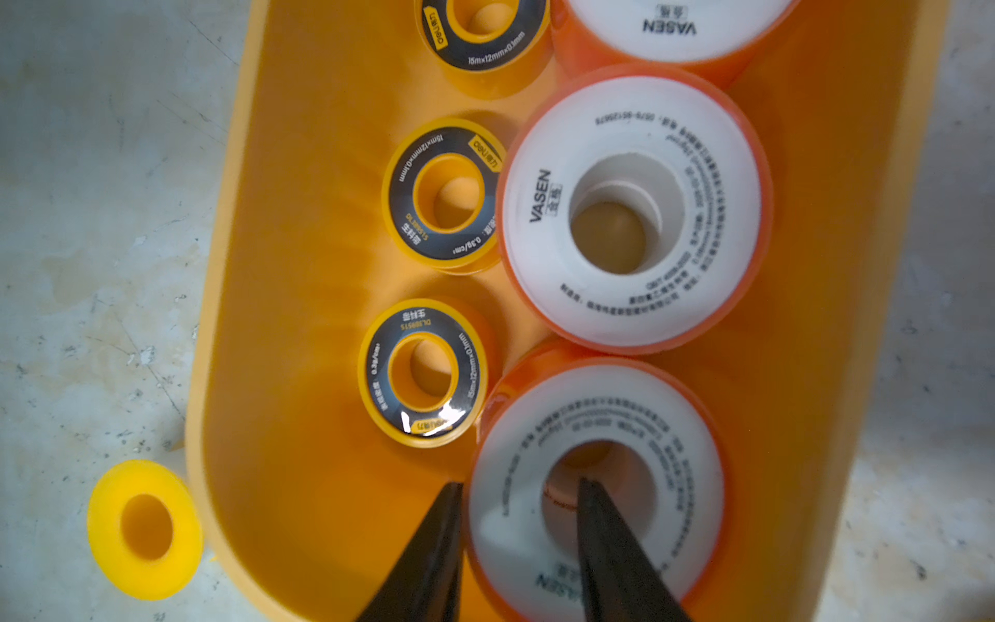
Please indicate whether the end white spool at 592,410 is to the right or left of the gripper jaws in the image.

right

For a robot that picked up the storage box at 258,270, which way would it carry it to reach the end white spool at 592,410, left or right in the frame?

right

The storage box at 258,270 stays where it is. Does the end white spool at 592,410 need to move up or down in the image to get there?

up

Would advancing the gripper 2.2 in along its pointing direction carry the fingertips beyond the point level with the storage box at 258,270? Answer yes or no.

yes

